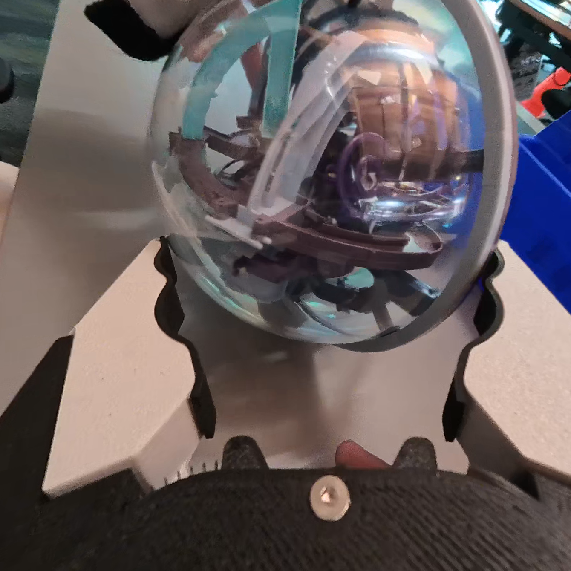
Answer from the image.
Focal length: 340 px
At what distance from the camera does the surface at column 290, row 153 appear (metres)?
0.101 metres
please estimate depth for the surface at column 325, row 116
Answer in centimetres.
9.6 centimetres
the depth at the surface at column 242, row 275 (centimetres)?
12.2 centimetres
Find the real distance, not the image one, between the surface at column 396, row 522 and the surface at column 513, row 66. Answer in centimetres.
299.0 centimetres
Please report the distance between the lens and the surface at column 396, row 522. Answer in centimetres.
4.8 centimetres
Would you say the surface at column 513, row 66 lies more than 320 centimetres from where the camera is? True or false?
false
